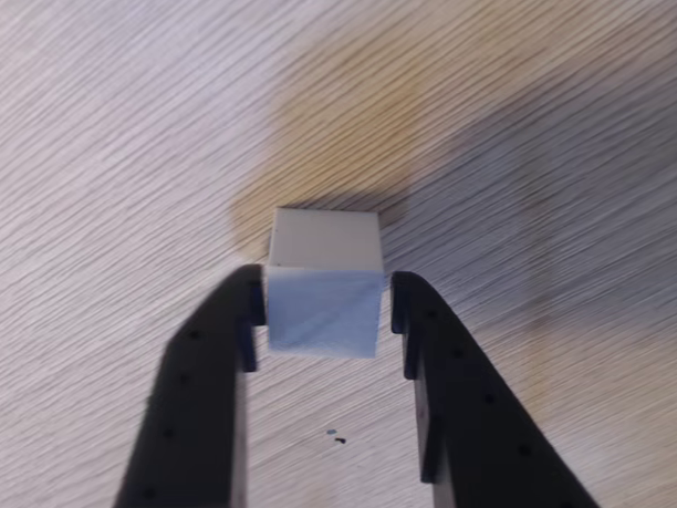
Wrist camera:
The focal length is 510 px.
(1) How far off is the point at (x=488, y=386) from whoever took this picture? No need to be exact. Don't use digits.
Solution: Nine centimetres
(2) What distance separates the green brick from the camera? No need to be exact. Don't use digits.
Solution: Green brick not visible
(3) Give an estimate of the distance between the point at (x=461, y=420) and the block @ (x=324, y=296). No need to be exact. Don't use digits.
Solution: Five centimetres
